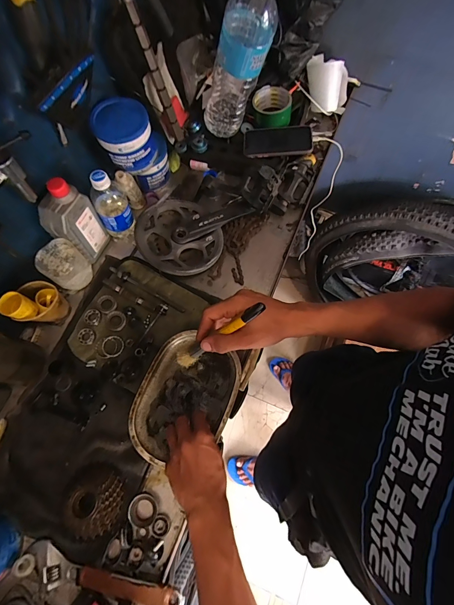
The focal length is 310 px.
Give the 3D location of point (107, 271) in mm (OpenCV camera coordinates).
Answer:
(-243, -65, 629)

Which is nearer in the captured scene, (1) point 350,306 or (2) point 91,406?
(1) point 350,306

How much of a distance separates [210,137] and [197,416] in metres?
0.601

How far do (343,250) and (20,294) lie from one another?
3.390 ft

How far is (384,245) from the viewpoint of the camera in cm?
104.9

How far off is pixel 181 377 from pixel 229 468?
0.884 metres

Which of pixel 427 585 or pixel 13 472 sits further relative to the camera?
pixel 13 472

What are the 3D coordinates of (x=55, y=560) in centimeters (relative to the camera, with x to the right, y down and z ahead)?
(-25.2, 37.8, 47.8)

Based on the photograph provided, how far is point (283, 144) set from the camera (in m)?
0.661

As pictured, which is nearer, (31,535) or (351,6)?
(31,535)

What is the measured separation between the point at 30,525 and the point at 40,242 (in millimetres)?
454

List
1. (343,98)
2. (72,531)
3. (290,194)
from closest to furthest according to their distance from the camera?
(72,531)
(290,194)
(343,98)

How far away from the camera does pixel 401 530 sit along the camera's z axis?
0.715 feet

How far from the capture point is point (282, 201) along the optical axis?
0.666 meters

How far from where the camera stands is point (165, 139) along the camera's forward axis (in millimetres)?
665

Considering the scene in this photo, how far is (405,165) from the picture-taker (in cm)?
95.7

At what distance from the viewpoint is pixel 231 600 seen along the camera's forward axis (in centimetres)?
34.4

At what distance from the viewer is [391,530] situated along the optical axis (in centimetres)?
22.7

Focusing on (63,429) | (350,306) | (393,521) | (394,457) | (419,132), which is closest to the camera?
(393,521)

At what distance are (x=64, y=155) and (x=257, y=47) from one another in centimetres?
38.3

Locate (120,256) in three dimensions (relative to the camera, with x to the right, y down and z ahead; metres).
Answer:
(-0.235, -0.104, 0.684)

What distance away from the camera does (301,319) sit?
16.23 inches

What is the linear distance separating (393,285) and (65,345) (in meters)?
1.344
